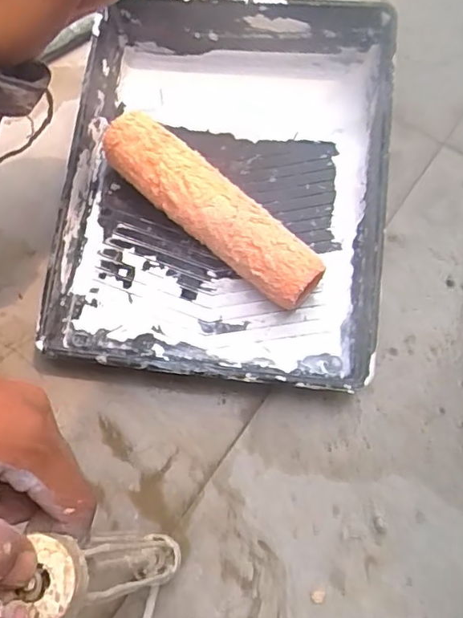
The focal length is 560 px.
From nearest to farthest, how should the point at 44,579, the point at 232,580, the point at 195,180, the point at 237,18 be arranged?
the point at 44,579, the point at 232,580, the point at 195,180, the point at 237,18

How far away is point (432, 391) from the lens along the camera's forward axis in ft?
1.583

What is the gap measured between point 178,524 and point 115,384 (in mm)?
130

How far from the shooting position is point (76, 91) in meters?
0.601

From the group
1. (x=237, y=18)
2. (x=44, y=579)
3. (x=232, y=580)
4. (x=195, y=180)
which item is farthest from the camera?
(x=237, y=18)

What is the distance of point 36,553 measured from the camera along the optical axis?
0.716 feet

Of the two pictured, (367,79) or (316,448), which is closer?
(316,448)

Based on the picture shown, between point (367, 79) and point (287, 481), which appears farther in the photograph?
point (367, 79)

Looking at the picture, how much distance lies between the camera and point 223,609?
0.424m

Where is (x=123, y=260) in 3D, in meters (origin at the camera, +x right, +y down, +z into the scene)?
(-0.098, -0.044, 0.511)

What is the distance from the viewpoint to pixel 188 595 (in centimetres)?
43.0

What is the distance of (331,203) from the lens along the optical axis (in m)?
0.523

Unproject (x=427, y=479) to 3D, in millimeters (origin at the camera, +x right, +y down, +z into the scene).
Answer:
(160, 140, 459)

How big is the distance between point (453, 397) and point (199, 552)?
0.816 ft

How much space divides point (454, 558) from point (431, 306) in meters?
0.210

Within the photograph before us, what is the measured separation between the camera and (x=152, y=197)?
49.2cm

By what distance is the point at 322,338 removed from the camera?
48.1cm

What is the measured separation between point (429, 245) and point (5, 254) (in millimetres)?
406

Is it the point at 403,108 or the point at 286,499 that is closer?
the point at 286,499

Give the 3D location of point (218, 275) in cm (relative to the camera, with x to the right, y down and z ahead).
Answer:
(-1.2, -3.0, 50.3)

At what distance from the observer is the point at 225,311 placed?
49.0 centimetres

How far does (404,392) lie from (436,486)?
0.080 m

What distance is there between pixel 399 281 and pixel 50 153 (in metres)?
0.373
